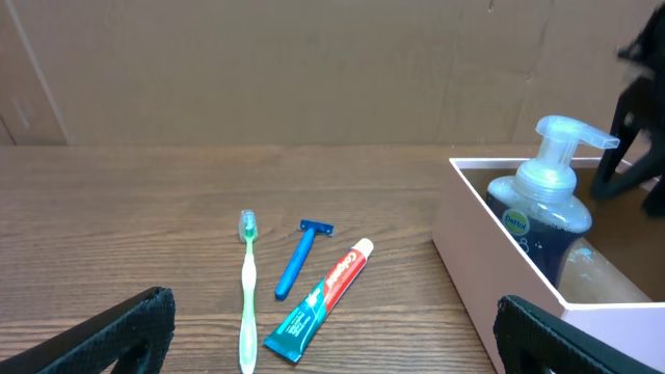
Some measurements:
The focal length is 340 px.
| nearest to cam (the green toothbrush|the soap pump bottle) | soap pump bottle |
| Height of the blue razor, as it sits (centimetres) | 1.5 |
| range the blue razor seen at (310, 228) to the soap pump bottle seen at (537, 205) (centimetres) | 23.0 |
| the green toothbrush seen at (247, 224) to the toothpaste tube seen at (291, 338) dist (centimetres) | 14.6 |
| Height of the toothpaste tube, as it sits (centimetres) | 2.0 |
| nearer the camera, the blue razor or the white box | white box |
